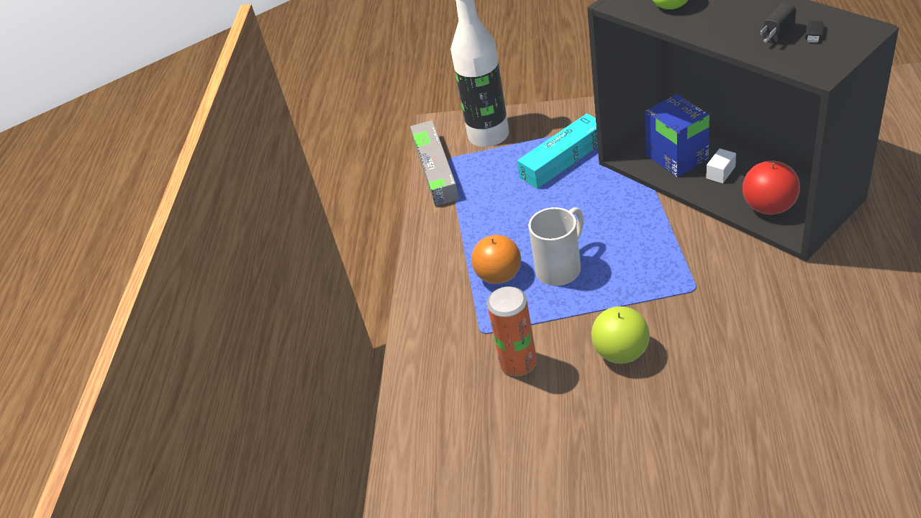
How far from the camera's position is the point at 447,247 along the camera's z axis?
60.01 inches

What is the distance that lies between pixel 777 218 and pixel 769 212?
28 millimetres

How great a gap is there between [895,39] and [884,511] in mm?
607

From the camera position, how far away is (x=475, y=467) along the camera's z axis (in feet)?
4.013

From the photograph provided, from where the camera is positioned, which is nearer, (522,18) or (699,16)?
(699,16)

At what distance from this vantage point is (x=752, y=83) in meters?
1.477

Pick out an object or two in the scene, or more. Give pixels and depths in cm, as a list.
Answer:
- box (559,152): 158.1 cm

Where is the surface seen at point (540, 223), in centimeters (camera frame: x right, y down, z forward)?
(12.0, -5.3, 141.6)

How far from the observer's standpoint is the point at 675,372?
1.279 m

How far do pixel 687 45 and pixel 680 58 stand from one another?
271mm

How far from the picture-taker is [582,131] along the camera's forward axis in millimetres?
1610

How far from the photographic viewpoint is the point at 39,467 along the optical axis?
7.343ft

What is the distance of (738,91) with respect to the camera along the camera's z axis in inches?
59.36

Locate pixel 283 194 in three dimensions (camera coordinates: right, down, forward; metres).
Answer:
(-0.328, -0.119, 1.744)

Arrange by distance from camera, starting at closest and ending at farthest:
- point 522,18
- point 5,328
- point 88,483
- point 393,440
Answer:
point 88,483 < point 393,440 < point 5,328 < point 522,18

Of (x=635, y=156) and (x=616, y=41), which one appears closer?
(x=616, y=41)

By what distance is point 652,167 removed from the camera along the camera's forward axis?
5.127 ft

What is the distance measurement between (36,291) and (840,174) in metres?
2.224
